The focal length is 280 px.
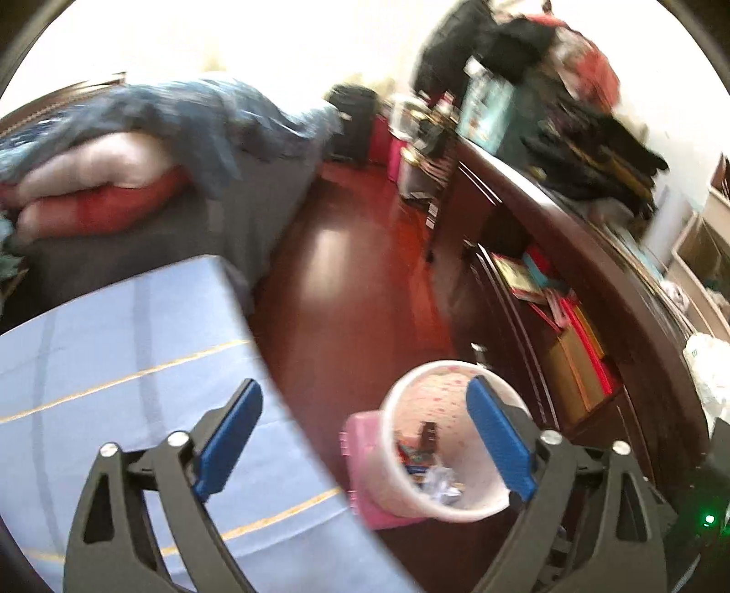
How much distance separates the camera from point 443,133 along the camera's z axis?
1.293m

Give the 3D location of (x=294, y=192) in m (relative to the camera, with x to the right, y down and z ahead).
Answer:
(-0.302, -0.467, 1.090)

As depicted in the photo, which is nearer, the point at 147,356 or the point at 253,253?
the point at 147,356

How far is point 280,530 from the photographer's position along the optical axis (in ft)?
0.450

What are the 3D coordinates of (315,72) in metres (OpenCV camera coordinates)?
(-0.485, -2.219, 1.992)

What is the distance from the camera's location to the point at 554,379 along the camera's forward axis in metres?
0.473

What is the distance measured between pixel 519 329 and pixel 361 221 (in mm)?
1181

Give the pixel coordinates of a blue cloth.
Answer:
(114, 356)

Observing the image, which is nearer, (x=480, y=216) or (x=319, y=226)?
(x=480, y=216)

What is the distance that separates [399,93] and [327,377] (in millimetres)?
2650

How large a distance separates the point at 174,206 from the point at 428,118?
1.559m

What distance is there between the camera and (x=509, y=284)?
0.678m

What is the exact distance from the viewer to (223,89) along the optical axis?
324 mm

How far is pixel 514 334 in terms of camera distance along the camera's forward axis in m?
0.585

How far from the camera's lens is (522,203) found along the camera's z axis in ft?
1.931

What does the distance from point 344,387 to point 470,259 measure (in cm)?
57.5

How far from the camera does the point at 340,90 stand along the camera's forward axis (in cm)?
195.2

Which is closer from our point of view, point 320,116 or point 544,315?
point 544,315
